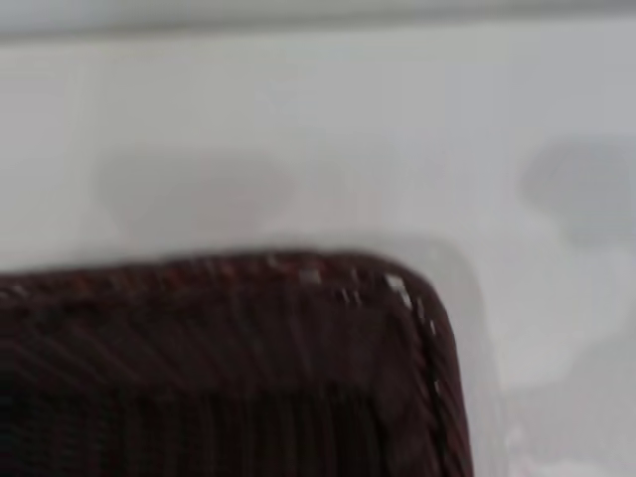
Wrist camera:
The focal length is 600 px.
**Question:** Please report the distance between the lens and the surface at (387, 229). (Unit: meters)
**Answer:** Around 0.31 m

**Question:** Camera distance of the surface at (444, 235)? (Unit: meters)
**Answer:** Around 0.31 m

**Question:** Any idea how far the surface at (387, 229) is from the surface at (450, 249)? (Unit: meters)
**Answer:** Around 0.03 m

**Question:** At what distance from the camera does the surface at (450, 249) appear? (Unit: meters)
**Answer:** Around 0.31 m

